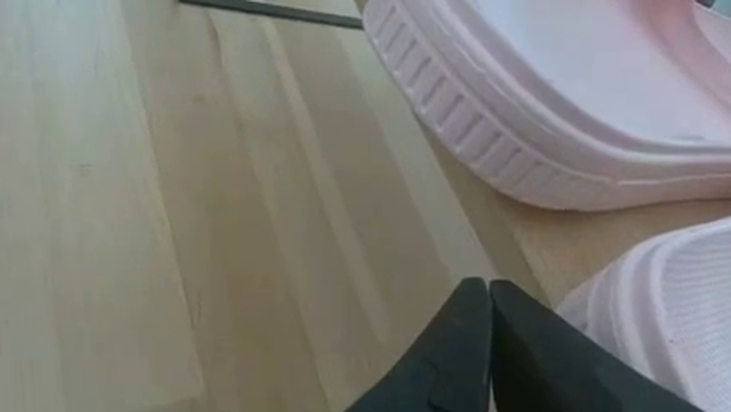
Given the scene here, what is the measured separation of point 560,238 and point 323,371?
0.498ft

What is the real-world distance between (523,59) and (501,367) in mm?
60

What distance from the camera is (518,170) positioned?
11.9 cm

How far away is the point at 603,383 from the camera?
2.52 inches

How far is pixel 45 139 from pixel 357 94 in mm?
192

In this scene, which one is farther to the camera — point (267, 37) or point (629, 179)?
point (267, 37)

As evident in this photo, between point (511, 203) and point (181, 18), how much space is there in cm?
30.0

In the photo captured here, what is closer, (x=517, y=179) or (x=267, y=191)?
(x=517, y=179)

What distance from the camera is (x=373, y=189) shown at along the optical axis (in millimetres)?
344

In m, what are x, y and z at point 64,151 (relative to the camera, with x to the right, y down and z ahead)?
(-0.137, -0.025, 0.275)

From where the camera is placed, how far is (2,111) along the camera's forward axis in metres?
0.28

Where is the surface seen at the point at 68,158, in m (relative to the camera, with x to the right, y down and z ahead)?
(-0.135, -0.021, 0.274)

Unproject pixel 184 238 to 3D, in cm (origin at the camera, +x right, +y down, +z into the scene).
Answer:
(-8.3, 1.5, 27.1)

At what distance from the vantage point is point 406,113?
0.41m

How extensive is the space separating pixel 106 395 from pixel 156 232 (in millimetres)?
77

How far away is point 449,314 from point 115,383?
0.18 meters

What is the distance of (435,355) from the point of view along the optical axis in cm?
7.3

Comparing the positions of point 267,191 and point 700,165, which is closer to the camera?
point 700,165

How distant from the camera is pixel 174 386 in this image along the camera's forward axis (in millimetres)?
227

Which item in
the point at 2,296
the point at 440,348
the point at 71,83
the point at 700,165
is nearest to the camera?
the point at 440,348

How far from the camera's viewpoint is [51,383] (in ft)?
0.69

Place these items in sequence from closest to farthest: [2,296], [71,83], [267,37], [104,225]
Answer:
[2,296], [104,225], [71,83], [267,37]

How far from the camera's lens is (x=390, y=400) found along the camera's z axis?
0.207ft
